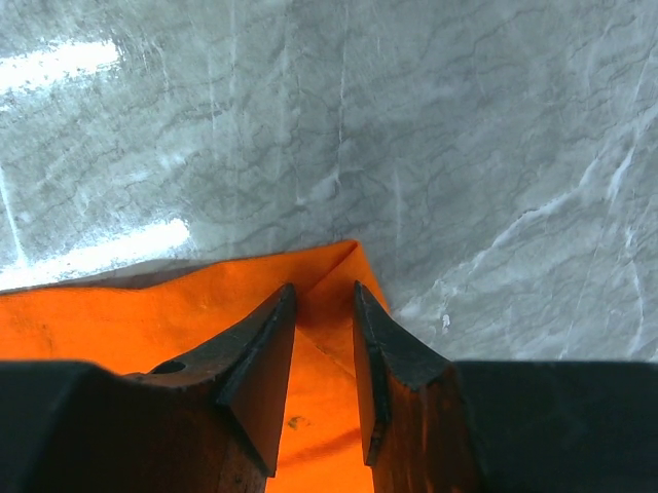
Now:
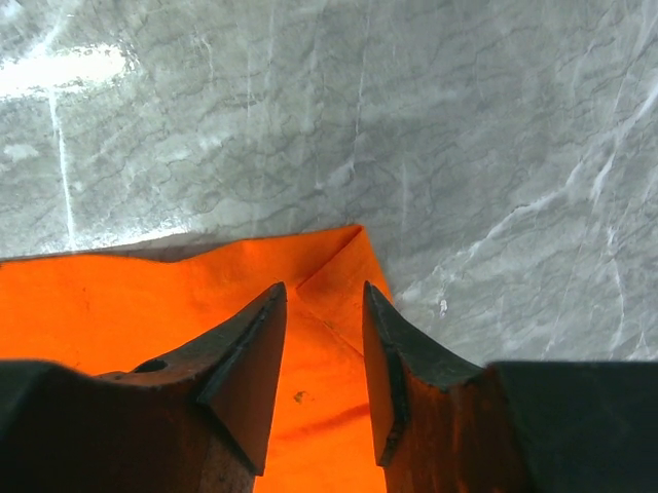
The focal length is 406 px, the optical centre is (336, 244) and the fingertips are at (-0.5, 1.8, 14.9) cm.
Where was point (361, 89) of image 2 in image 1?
[342, 91]
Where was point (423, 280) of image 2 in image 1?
[422, 296]
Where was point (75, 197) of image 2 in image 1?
[23, 229]
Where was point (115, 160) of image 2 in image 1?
[65, 186]
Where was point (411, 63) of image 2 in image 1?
[400, 57]
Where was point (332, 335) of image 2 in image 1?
[326, 360]
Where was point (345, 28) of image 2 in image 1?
[321, 20]
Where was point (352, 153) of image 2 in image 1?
[336, 163]
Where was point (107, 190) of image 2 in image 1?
[59, 219]
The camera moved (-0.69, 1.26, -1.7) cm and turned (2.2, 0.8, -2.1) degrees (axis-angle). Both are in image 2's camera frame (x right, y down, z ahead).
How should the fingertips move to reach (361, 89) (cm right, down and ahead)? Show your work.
In image 1: (342, 91)
Lens distortion: small
With the camera's turn undone = (342, 91) rotated by (-2.2, -0.8, 2.1) degrees = (342, 109)
Parallax in y = 109 − 89 = 20 px
Pixels from centre = 109 − 244 = -135 px
Depth = (focal length × move down − pixels from centre × move ahead) ÷ parallax = (406 × 1.26 − (-135) × (-1.7)) ÷ 20 = (511.56 − 229.5) ÷ 20 = 282.06 ÷ 20 = 14.1 cm
Right of the camera = (x − centre x) × depth ÷ focal length = (361 − 336) × 14.1 ÷ 406 = 0.9 cm
Down from the camera = (y − centre y) × depth ÷ focal length = (89 − 244) × 14.1 ÷ 406 = -5.4 cm
Offset = (right, down, depth) − fingertips = (0.9, -5.4, 14.1) − (-0.5, 1.8, 14.9) = (1.4, -7.2, -0.8) cm
Is that point where the fingertips would close? no
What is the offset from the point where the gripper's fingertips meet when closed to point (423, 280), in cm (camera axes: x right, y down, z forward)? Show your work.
In image 1: (422, 296)
Lens distortion: small
With the camera's turn undone = (422, 296) rotated by (-2.2, -0.8, 2.1) degrees = (414, 315)
Parallax in y = 315 − 280 = 35 px
Pixels from centre = 315 − 244 = 71 px
Depth = (focal length × move down − pixels from centre × move ahead) ÷ parallax = (406 × 1.26 − 71 × (-1.7)) ÷ 35 = (511.56 − (-120.7)) ÷ 35 = 632.26 ÷ 35 = 18.1 cm
Right of the camera = (x − centre x) × depth ÷ focal length = (423 − 336) × 18.1 ÷ 406 = 3.9 cm
Down from the camera = (y − centre y) × depth ÷ focal length = (280 − 244) × 18.1 ÷ 406 = 1.6 cm
Offset = (right, down, depth) − fingertips = (3.9, 1.6, 18.1) − (-0.5, 1.8, 14.9) = (4.4, -0.2, 3.2) cm
Is that point where the fingertips would close? no
